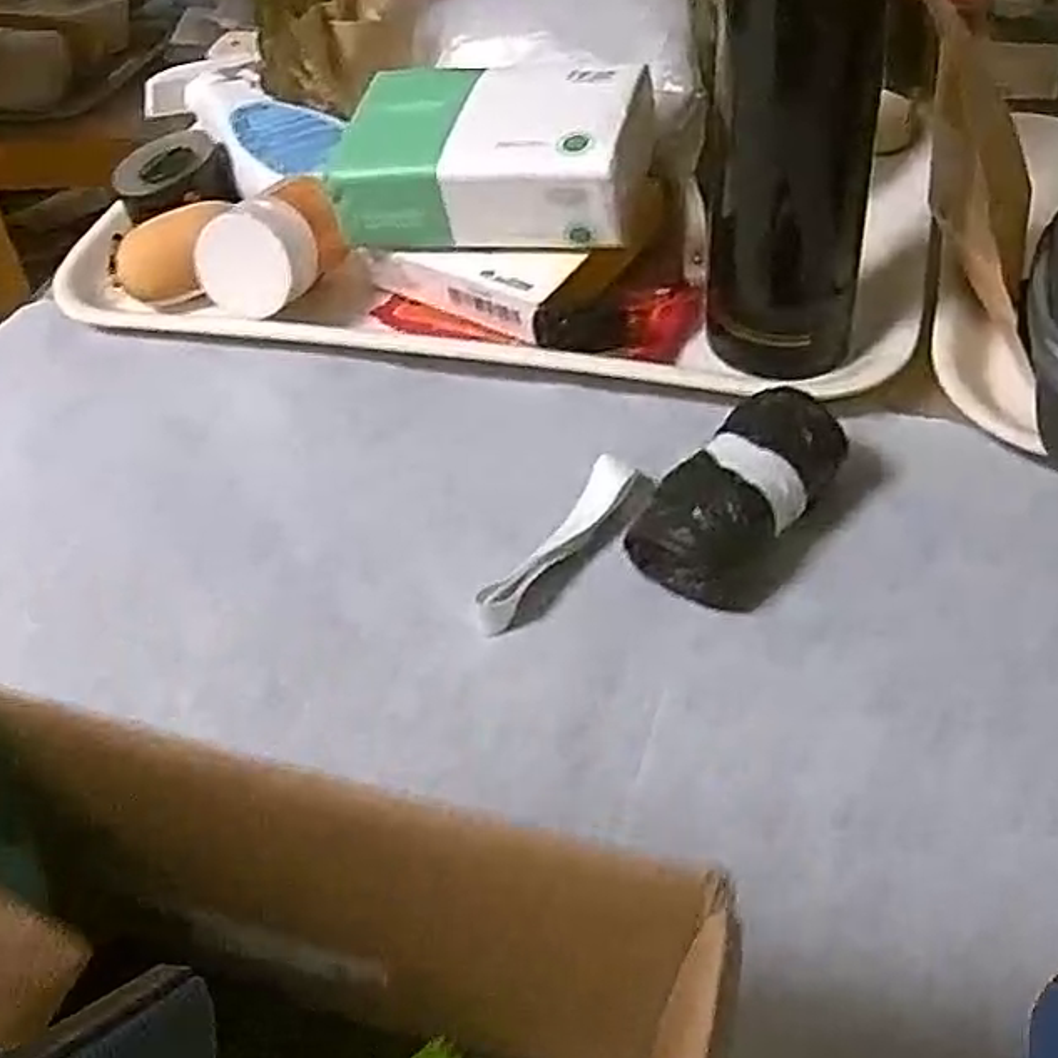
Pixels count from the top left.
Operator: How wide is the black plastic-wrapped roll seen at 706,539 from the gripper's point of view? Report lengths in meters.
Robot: 0.044 m.
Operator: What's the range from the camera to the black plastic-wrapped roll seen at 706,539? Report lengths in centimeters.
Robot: 43.4 cm.
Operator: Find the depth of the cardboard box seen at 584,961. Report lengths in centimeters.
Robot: 22.0 cm.
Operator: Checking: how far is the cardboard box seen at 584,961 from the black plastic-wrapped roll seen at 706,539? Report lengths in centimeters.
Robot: 23.8 cm.
